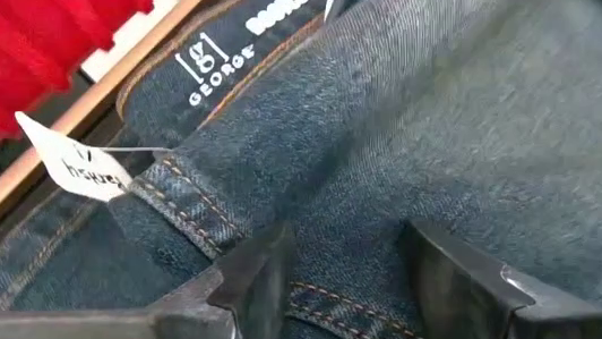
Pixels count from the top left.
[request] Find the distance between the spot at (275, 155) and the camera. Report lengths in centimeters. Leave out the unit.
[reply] 10.4
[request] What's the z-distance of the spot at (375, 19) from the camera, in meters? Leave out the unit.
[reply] 0.111
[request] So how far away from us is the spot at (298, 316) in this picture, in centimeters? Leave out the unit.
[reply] 9.8
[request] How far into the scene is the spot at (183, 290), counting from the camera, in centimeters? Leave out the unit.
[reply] 6.5
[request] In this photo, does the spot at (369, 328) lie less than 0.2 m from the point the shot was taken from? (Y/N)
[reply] Y
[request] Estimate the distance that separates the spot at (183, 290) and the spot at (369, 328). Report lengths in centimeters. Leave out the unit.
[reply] 5.4
